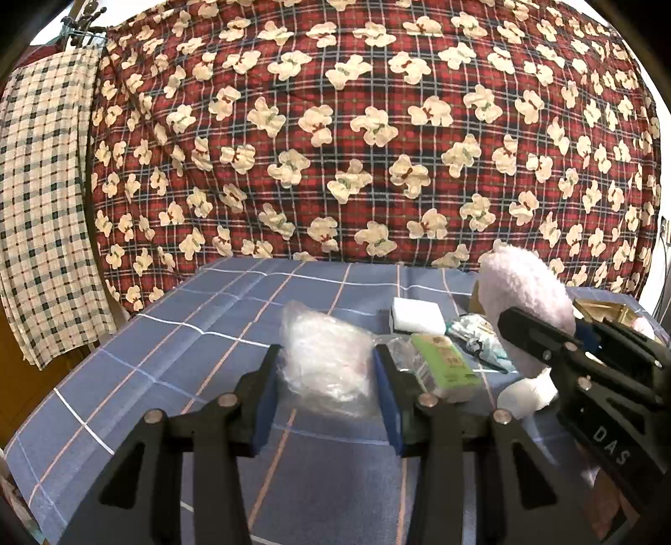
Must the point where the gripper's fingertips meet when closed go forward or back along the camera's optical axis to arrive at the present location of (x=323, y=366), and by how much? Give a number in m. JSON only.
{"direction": "back", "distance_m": 0.029}

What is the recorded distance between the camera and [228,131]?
39.5 centimetres

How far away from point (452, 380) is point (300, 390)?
13.9cm

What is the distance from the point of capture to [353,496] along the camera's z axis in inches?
4.86

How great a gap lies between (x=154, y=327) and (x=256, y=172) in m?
0.316

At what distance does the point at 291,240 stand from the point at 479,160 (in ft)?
1.285

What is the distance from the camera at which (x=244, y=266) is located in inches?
19.05

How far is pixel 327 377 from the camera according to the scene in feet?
0.321

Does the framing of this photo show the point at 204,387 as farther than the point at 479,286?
Yes

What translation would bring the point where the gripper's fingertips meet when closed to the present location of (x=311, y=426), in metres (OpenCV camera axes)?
(-0.013, 0.074, 0.048)

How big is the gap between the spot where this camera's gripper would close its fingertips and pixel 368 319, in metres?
0.193

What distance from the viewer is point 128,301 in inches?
23.72

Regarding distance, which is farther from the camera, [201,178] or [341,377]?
[201,178]

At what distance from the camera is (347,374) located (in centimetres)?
10.1

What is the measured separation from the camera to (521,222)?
15.37 inches

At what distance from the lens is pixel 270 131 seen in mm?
388

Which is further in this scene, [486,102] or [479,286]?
[486,102]

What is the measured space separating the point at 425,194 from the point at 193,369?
16.89 inches

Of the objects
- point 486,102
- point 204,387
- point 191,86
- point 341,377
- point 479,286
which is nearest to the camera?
point 341,377

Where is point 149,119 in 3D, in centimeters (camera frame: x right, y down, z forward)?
(-42.6, -39.8, 39.9)

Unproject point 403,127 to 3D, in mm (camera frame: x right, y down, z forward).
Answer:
(123, -262, 350)

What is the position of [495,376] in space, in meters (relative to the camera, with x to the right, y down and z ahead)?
(0.173, 0.093, 0.214)

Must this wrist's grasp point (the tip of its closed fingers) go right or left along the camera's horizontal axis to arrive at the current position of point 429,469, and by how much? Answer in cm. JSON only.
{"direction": "right", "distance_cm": 2.6}

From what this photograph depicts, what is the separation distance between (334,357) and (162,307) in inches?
13.48

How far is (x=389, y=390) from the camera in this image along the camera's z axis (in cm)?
8.5

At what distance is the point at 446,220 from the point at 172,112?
0.603 metres

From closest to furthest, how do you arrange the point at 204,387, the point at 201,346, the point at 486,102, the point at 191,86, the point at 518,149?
the point at 204,387 → the point at 201,346 → the point at 486,102 → the point at 518,149 → the point at 191,86
